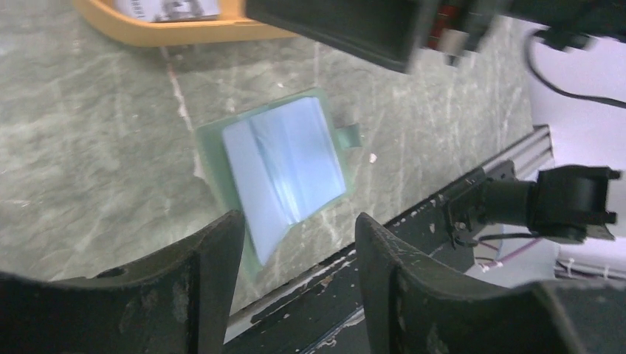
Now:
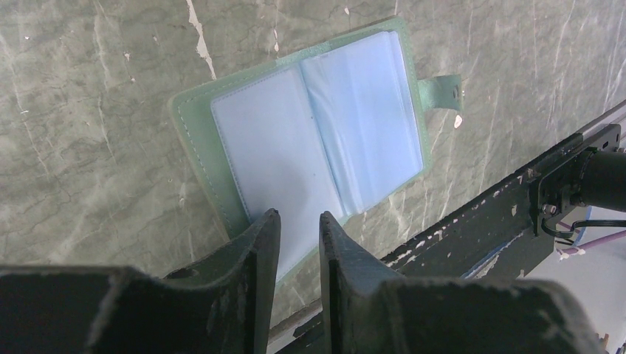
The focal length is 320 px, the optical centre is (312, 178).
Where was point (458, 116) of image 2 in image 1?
[372, 154]
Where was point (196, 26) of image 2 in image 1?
[179, 97]
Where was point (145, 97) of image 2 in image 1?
[145, 141]
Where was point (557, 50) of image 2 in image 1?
[448, 106]
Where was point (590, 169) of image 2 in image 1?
[489, 194]
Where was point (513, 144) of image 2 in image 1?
[422, 175]
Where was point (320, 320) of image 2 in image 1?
[273, 310]
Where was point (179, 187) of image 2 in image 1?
[164, 201]
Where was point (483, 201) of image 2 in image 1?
[403, 219]
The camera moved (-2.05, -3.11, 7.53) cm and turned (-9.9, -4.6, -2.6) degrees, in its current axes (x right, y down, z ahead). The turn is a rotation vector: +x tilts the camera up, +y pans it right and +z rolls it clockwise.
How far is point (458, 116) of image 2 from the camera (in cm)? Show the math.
Same point in image 1: (372, 154)
Lens distortion: small
With the camera's turn undone = (372, 154) rotated by (9.9, 4.6, 2.6) degrees = (404, 100)
Disparity in x = 404 - 458 = -54 px
Pixels from centre = 404 - 312 = 92 px
Depth = (focal length * move right - pixels from centre * move ahead) / disparity = (320 * (-2.05) - 92 * 7.53) / (-54) = (-656 - 692.76) / (-54) = -1348.76 / (-54) = 25.0 cm
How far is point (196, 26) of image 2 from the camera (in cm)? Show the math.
Same point in image 1: (179, 97)
Lens distortion: small
With the camera's turn undone = (179, 97) rotated by (9.9, 4.6, 2.6) degrees = (206, 33)
Disparity in x = 206 - 196 = 10 px
Pixels from centre = 206 - 312 = -106 px
Depth = (focal length * move right - pixels from centre * move ahead) / disparity = (320 * (-2.05) - (-106) * 7.53) / 10 = (-656 - (-798.18)) / 10 = 142.18 / 10 = 14.2 cm
